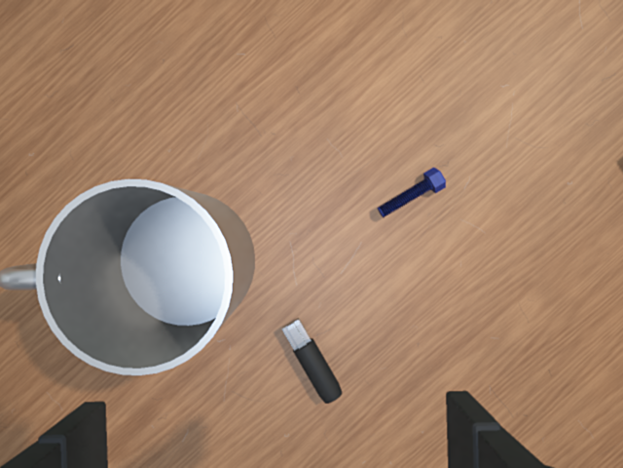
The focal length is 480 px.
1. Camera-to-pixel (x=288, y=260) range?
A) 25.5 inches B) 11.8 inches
B) 11.8 inches
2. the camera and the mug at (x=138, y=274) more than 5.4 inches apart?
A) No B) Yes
B) Yes
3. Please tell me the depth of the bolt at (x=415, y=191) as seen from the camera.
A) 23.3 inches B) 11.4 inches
B) 11.4 inches
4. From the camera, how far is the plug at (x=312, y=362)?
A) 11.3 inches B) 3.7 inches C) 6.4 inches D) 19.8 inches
A) 11.3 inches
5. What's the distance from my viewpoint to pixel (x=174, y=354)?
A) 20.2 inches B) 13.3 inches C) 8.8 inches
C) 8.8 inches
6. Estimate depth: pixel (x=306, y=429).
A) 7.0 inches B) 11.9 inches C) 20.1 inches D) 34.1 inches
B) 11.9 inches
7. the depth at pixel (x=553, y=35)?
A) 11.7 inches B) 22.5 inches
A) 11.7 inches
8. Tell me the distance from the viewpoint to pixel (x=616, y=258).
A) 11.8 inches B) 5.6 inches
A) 11.8 inches
